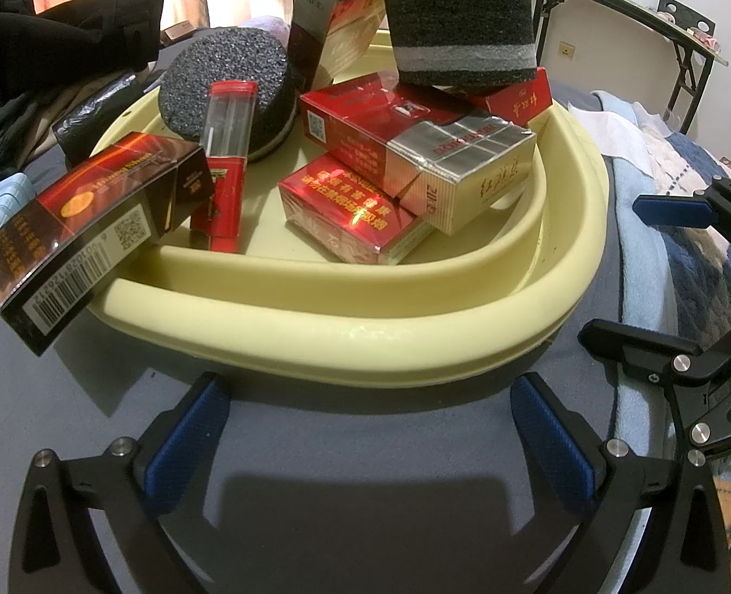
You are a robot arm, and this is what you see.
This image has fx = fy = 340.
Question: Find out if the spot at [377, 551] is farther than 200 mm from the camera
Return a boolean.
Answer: False

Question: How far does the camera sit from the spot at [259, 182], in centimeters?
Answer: About 16.4 cm.

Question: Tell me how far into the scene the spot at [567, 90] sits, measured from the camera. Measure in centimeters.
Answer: About 24.2 cm.

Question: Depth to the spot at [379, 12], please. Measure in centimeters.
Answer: About 12.4 cm.

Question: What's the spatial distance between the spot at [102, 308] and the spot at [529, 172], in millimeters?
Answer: About 178 mm.

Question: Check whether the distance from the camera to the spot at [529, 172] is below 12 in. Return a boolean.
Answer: True

